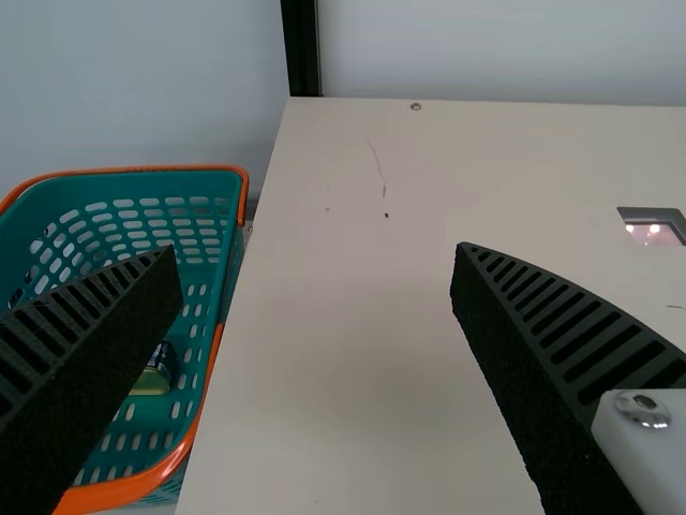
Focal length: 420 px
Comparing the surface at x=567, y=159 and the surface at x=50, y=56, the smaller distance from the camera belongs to the surface at x=567, y=159.
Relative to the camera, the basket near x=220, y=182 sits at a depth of 53.3 cm.
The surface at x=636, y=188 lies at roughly 43.4 cm from the camera.
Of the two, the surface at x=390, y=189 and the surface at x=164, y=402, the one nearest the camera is the surface at x=390, y=189.
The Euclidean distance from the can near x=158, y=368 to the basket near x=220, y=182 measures 23.7 cm.
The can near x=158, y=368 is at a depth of 49.1 cm.
